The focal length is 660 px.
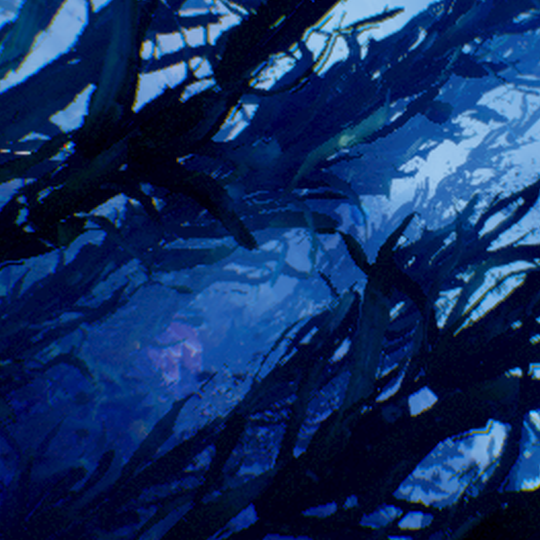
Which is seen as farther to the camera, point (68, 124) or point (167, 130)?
point (68, 124)

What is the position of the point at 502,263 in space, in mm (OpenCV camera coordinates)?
(1041, -28, 2825)

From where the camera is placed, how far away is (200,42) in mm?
19114

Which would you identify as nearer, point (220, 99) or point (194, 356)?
point (220, 99)

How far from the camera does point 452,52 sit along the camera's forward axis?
362 cm

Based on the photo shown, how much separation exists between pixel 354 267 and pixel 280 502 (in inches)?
300

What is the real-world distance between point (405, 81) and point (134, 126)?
1888 millimetres

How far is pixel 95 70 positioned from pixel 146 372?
627 centimetres

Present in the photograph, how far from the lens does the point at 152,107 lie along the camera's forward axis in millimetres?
2244

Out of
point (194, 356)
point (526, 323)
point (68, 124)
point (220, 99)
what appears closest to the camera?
point (220, 99)

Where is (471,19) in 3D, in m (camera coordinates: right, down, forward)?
(1.12, -1.40, 3.38)

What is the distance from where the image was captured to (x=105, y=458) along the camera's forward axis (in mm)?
3750

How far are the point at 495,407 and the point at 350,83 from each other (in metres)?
2.07

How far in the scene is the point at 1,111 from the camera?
330 centimetres

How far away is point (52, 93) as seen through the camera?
3261mm

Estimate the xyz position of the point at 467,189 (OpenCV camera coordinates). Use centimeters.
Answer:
(316, -128, 1006)

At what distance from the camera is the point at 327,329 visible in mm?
3313

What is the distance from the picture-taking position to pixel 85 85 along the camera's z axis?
3342 millimetres

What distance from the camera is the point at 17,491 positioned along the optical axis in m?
3.97

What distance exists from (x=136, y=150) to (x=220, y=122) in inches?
16.4

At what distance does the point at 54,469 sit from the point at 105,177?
2727 millimetres

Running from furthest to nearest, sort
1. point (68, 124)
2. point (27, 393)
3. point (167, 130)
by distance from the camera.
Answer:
point (68, 124) > point (27, 393) > point (167, 130)
